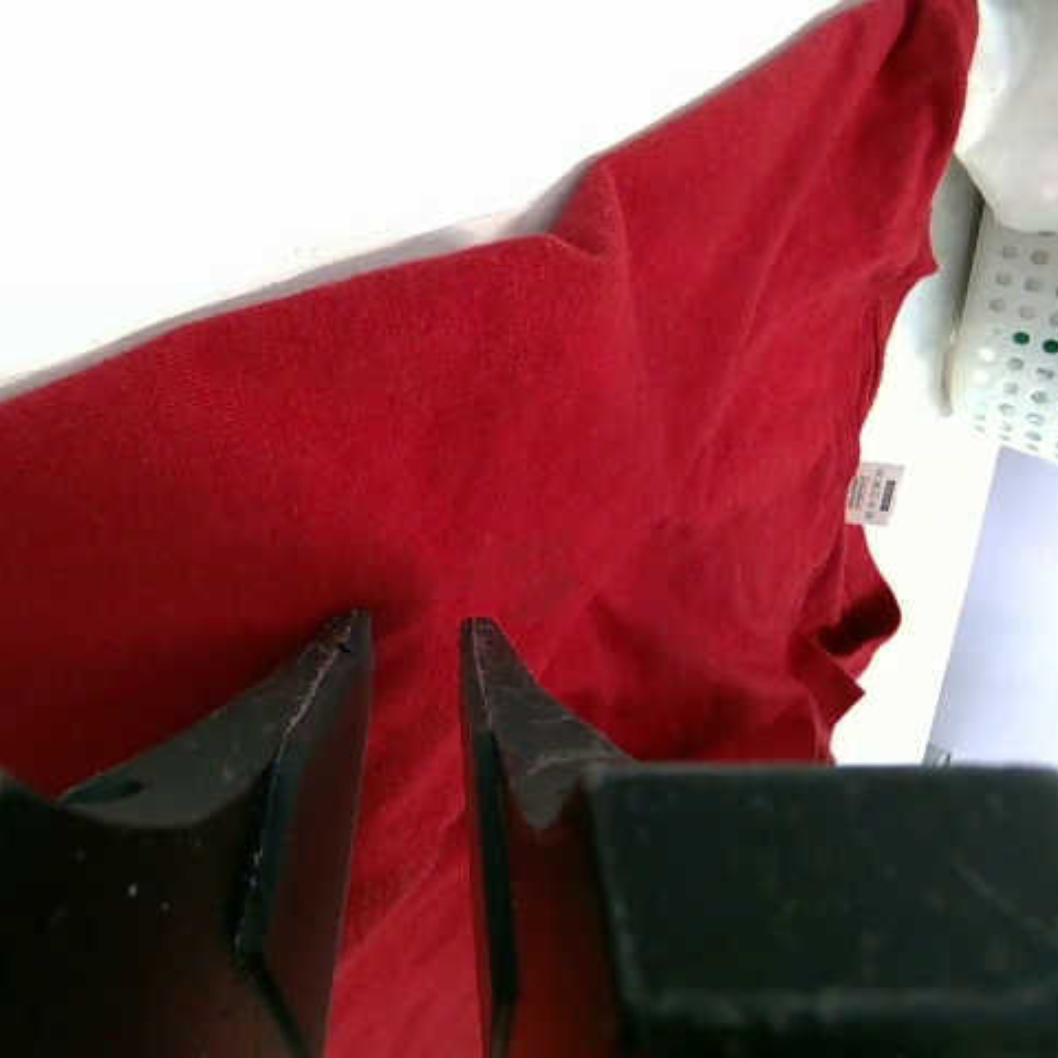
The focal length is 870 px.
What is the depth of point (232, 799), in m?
0.072
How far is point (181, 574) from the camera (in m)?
0.116
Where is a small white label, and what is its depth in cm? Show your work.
Location: (876, 494)
Endpoints: (867, 523), (880, 463)
Span in the image = √((880 − 867)² + (523 − 463)²) = 61 px
Physical span ≈ 2.5 cm
Depth = focal length × physical span / span in the image = 870 × 2.5 / 61 = 35.7 cm
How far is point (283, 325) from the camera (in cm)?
11.7
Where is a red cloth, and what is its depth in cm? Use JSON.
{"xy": [580, 430], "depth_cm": 16.9}
